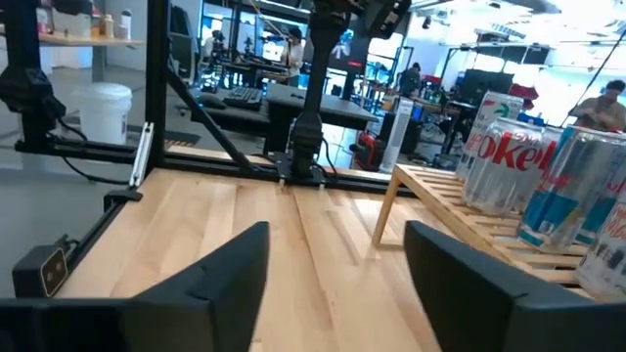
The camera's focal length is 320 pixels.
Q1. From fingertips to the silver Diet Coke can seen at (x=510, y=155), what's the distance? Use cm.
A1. approx. 37.2 centimeters

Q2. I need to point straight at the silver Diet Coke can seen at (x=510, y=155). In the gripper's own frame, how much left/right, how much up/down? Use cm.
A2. 23.7 centimeters to the right and 5.6 centimeters down

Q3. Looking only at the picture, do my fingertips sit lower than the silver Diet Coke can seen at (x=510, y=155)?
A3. yes

